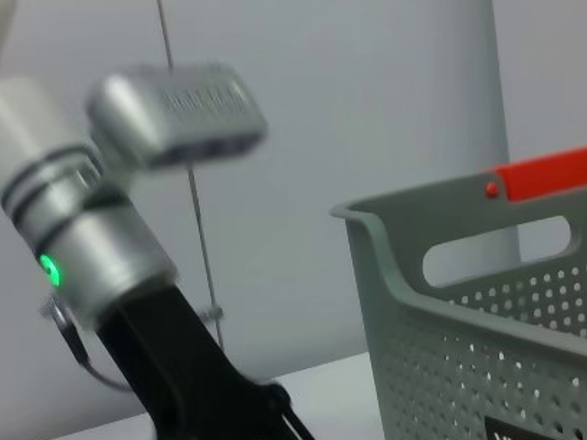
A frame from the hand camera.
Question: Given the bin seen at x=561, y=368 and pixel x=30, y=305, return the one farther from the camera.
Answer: pixel x=30, y=305

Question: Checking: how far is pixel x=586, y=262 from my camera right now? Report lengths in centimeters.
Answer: ~58 centimeters

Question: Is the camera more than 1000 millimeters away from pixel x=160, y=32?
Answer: no

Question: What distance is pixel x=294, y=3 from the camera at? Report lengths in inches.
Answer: ~34 inches

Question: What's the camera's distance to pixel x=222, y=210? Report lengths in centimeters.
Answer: ~86 centimeters

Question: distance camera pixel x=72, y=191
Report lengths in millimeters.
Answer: ~460 millimeters

